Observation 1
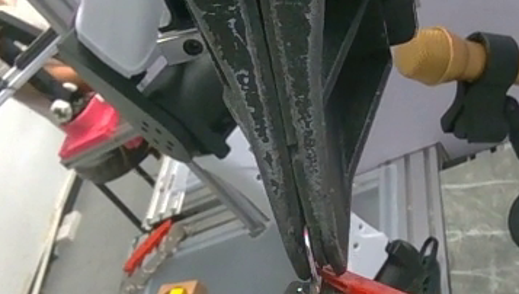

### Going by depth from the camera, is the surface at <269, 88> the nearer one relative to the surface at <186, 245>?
Yes.

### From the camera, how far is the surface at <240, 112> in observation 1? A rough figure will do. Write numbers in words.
Fourteen centimetres.

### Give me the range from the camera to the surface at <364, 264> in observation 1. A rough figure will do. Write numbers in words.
Fifty-eight centimetres.

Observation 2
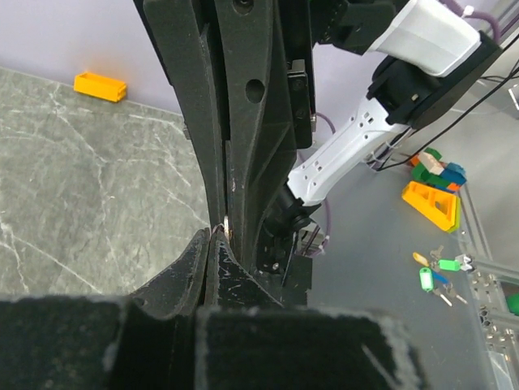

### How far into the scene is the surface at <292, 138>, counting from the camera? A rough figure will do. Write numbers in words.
Nineteen centimetres.

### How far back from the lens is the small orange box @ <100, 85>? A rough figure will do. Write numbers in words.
Seventy-six centimetres.

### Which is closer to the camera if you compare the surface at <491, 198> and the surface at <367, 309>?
The surface at <367, 309>.

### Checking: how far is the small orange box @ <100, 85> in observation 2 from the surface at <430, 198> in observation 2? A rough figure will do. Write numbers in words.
Eighty-two centimetres.

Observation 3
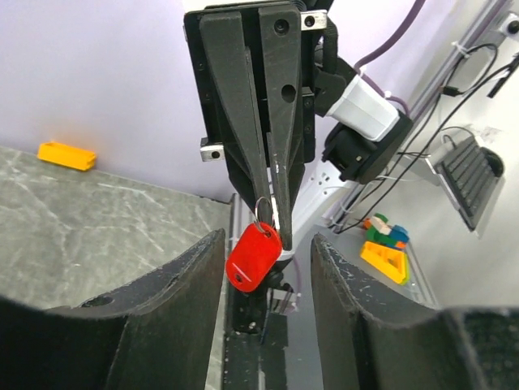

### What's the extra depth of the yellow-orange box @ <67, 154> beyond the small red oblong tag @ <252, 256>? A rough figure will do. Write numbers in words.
Sixty-three centimetres.

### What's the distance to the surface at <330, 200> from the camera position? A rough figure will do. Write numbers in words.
Fifty-eight centimetres.

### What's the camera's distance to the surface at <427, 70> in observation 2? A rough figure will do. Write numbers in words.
Forty centimetres.

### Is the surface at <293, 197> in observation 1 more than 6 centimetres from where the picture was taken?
Yes.

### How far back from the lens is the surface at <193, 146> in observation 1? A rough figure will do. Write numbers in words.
Fifty centimetres.

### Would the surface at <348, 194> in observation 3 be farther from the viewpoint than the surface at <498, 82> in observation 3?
Yes.

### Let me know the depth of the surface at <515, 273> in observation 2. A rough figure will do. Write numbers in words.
Eighty-five centimetres.

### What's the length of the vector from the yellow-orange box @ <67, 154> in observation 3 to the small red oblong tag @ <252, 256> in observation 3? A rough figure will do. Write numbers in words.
Seventy-seven centimetres.

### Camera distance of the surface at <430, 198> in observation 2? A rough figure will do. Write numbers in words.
Eighty-nine centimetres.

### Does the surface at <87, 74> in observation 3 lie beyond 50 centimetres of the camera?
Yes.

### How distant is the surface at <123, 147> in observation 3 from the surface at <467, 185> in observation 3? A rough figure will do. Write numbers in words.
Seventy-seven centimetres.

